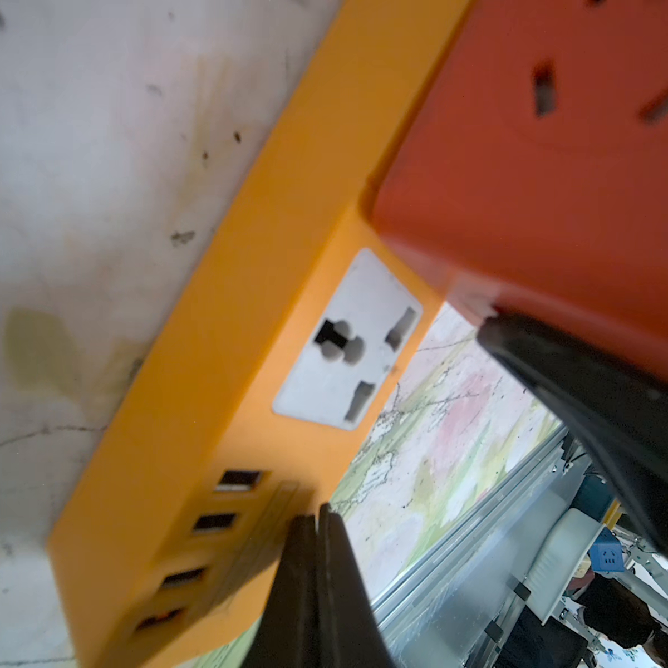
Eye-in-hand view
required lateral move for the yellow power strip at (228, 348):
left
